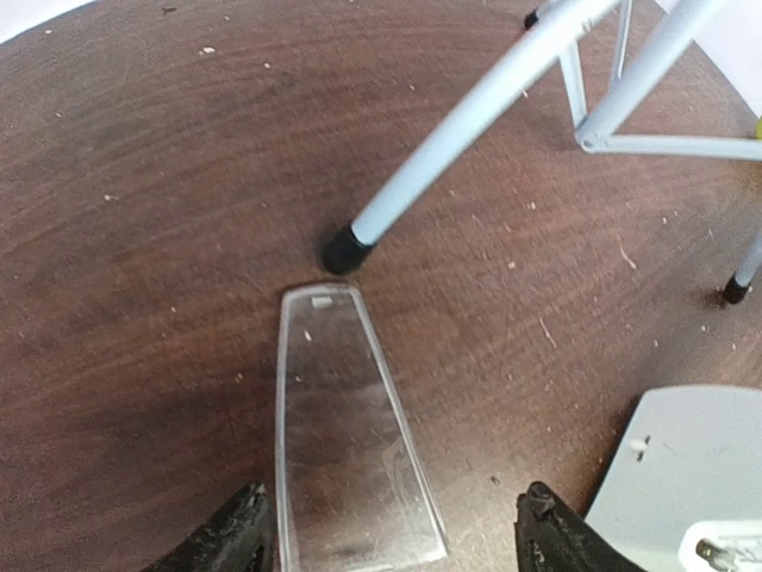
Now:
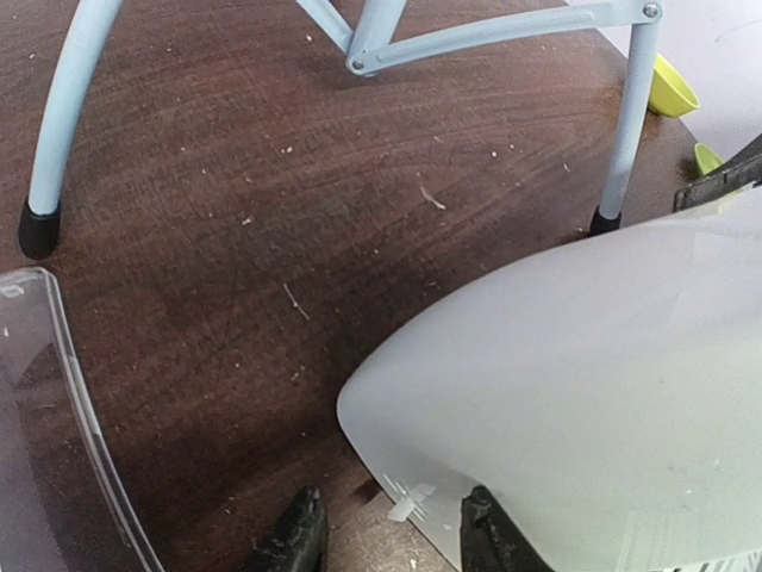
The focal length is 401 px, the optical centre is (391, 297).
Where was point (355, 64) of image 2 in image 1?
[586, 143]
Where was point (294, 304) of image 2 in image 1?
[547, 335]
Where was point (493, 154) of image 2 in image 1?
[664, 220]
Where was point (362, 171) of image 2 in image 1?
[583, 230]
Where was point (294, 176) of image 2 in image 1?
[539, 231]
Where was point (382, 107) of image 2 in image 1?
[590, 172]
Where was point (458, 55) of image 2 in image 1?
[633, 119]
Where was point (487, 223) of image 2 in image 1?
[660, 281]
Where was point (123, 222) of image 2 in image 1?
[413, 252]
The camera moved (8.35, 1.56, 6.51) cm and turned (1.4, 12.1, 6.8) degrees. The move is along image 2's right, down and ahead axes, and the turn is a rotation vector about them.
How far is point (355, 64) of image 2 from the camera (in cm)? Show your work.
In image 1: (586, 143)
Lens distortion: too large to triangulate
Estimated depth ~ 19.0 cm
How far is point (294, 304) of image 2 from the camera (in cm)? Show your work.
In image 1: (547, 335)
Lens distortion: too large to triangulate
Estimated depth ~ 16.3 cm
